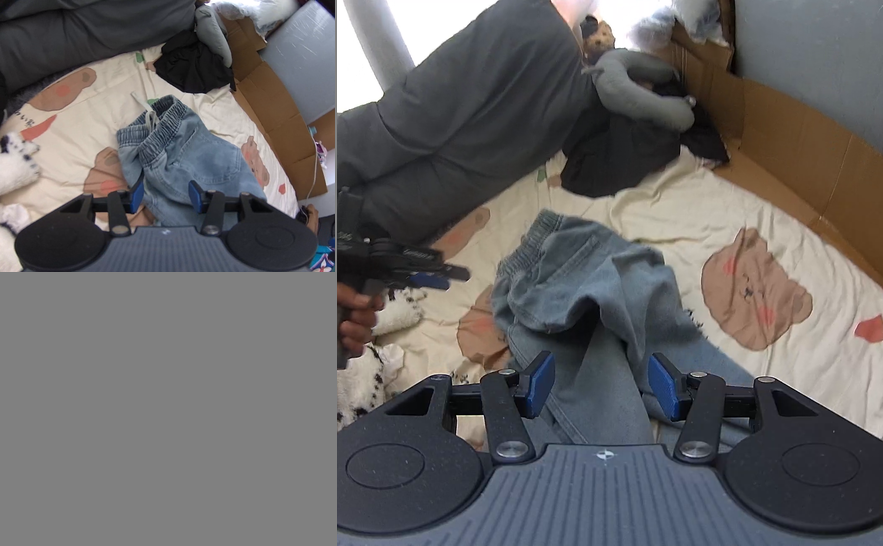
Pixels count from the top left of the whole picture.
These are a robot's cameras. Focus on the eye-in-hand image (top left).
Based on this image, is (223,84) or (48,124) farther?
(223,84)

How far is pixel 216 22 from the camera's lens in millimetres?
405

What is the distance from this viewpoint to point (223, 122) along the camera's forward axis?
517 millimetres

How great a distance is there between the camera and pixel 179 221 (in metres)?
0.277

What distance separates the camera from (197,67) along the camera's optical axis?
466mm

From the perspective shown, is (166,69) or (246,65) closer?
(166,69)

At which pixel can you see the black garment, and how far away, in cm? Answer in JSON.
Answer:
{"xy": [194, 69], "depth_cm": 46.1}

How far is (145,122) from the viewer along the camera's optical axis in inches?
13.36

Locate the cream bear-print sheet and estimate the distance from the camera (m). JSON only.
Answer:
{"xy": [87, 125], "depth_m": 0.325}

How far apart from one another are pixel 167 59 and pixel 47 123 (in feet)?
1.358

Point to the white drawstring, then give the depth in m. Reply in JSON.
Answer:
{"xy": [148, 107], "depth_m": 0.350}

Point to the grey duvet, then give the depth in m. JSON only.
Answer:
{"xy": [83, 27], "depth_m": 0.262}

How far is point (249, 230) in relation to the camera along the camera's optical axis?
0.052m

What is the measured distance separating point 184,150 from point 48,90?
40.2 cm

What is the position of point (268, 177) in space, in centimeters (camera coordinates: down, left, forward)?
(13.4, -43.5, 54.0)

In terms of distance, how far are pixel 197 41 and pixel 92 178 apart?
569 mm

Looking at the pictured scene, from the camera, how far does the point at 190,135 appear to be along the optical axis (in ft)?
1.211

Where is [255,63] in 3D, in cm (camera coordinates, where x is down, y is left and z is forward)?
(-40.7, -43.9, 58.0)

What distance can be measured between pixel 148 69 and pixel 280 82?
60.6 centimetres

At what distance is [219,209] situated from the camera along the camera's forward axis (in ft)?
0.246

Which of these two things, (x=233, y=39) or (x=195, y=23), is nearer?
(x=195, y=23)
